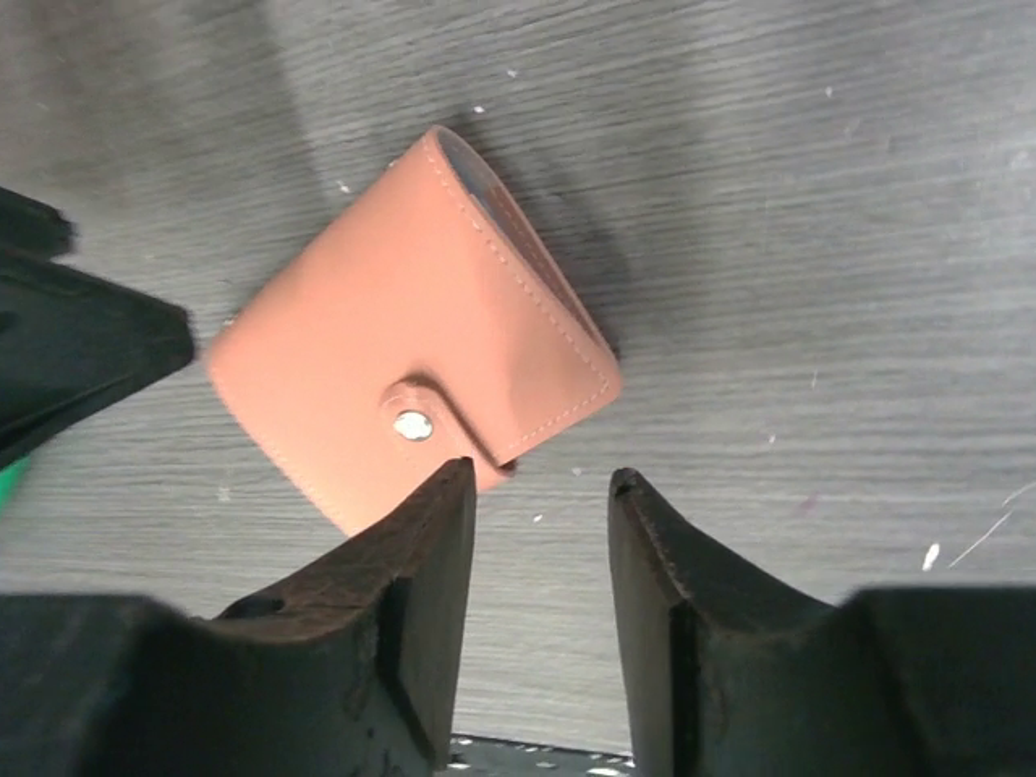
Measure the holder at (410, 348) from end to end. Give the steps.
Actual span ~ 7.8 cm
Endpoints: (319, 235), (502, 479)
Span in pixels = sqrt((502 - 319)**2 + (479 - 235)**2) = 305 px
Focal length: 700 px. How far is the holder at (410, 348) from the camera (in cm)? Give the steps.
Depth = focal length * actual span / span in pixels = 700 * 7.8 / 305 = 17.9 cm
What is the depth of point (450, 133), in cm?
16.3
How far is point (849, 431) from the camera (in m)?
0.177
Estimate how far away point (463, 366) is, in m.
0.173
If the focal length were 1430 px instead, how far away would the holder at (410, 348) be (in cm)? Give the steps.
Depth = focal length * actual span / span in pixels = 1430 * 7.8 / 305 = 36.6 cm
